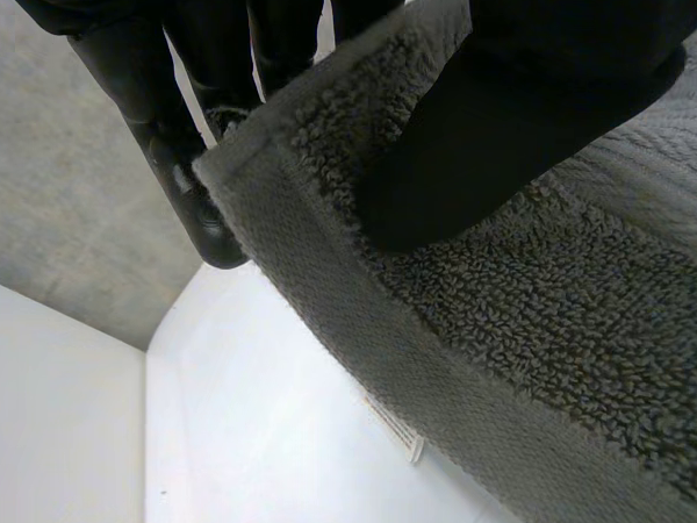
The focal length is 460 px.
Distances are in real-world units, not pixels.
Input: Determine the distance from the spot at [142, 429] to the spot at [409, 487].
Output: 0.375 metres
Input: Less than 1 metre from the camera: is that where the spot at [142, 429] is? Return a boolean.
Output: True
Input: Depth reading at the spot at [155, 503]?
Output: 0.358 metres
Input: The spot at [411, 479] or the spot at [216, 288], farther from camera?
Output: The spot at [216, 288]
